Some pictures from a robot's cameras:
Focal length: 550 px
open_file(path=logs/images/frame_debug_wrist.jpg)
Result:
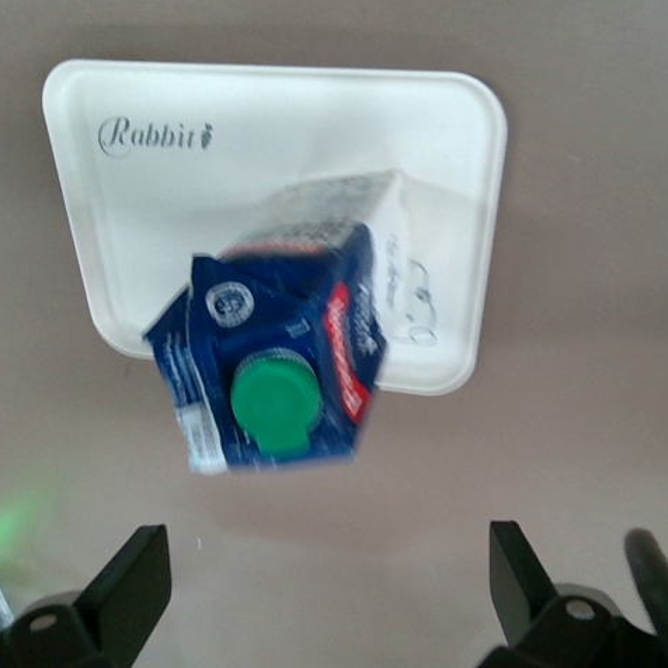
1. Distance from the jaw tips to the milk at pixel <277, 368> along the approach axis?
3.6 centimetres.
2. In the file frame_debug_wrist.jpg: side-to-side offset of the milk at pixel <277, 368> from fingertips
Left 2.0 centimetres.
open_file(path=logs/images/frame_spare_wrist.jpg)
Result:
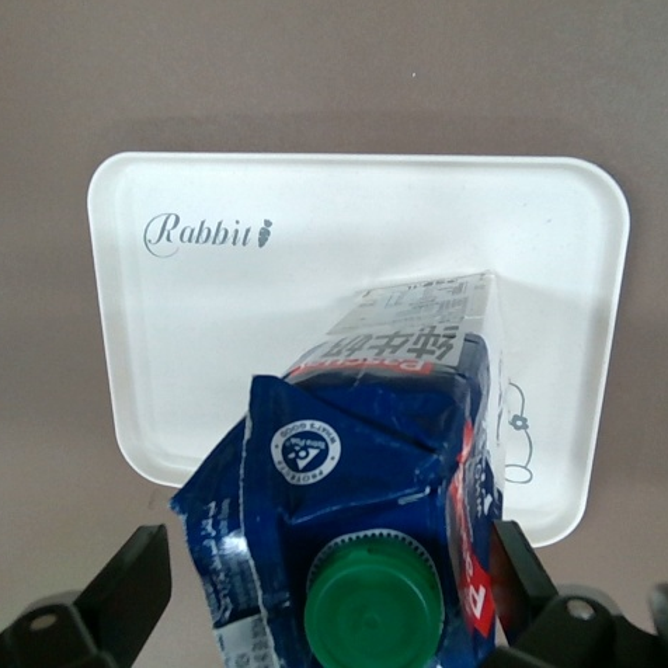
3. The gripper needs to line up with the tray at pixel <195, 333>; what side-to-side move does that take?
Left 9.6 centimetres.
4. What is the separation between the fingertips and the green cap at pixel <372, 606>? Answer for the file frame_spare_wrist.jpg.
4.6 centimetres.
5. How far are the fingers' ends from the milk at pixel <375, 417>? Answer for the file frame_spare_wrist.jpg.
4.7 centimetres.
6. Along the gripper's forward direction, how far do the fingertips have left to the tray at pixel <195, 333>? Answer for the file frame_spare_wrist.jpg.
18.9 centimetres.
